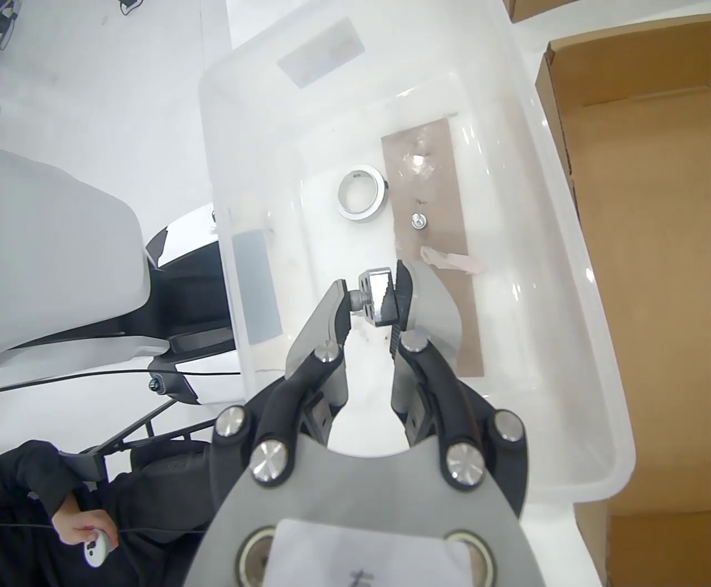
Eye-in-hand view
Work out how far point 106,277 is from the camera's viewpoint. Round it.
27 centimeters
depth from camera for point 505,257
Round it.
21 centimeters
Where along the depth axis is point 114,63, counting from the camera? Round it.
139 centimeters
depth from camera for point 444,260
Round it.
23 centimeters
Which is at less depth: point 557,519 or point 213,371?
point 557,519
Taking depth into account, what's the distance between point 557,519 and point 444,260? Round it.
22 centimeters
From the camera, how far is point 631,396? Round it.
18 centimeters
